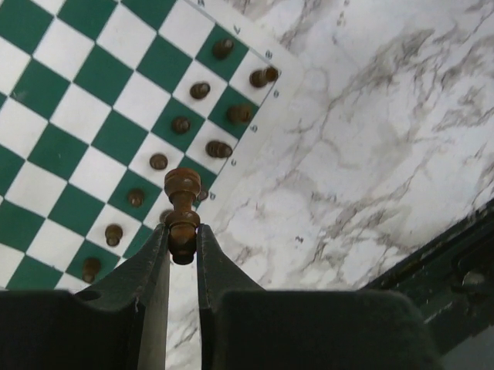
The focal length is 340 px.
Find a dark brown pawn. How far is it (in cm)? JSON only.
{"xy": [223, 46], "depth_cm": 28.0}
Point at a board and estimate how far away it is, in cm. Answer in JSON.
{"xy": [30, 95], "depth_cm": 27.0}
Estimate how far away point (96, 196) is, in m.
0.294
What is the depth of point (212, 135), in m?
0.306
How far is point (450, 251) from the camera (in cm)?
38.3
